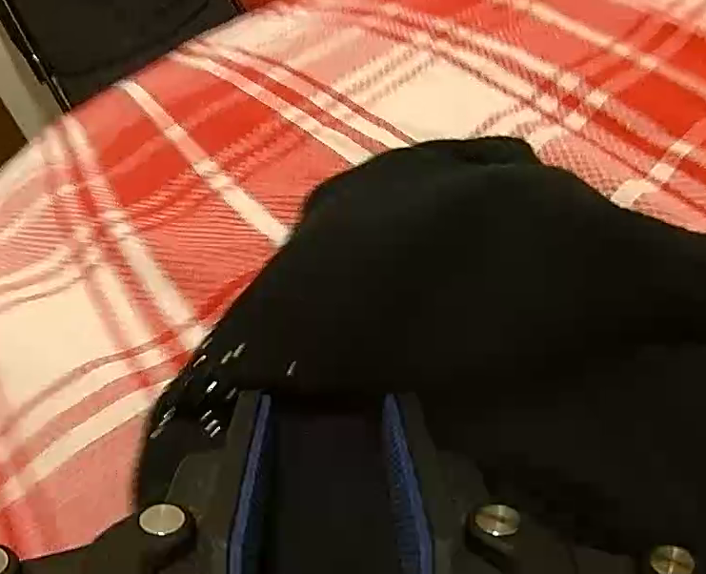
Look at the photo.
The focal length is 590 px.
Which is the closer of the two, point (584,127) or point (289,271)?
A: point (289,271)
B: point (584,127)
A: point (289,271)

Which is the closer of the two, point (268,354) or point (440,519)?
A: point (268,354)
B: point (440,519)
B: point (440,519)

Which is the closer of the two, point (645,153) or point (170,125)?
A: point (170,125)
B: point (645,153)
B: point (645,153)

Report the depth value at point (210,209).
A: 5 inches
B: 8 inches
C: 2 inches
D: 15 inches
B: 8 inches

